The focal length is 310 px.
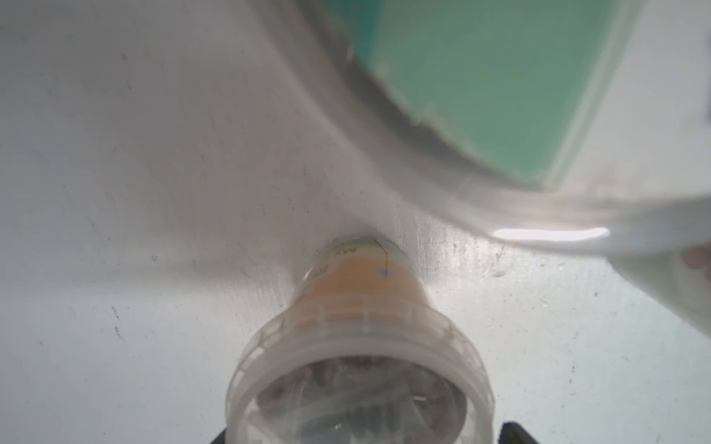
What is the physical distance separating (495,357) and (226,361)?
0.13 meters

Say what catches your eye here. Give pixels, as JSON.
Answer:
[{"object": "seed container", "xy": [360, 418]}]

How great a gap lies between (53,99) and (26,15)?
0.02 meters

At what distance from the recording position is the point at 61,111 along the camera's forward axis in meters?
0.11

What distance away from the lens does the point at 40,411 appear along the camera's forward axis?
0.15 m

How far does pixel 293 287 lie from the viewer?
0.13m

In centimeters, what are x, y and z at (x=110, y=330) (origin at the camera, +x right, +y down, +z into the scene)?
(-11.0, 4.6, 13.8)

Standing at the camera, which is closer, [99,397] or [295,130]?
[295,130]

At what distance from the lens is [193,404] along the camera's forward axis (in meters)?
0.15

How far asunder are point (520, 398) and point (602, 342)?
1.82 inches

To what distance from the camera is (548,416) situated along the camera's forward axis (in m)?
0.16

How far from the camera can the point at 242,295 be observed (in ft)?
0.43

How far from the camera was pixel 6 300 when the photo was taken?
0.13 metres

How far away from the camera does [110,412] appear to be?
156mm

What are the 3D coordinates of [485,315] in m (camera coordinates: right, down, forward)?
(0.058, 0.039, 0.136)

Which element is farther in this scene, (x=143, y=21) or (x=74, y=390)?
(x=74, y=390)

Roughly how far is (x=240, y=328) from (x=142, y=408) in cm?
7.5
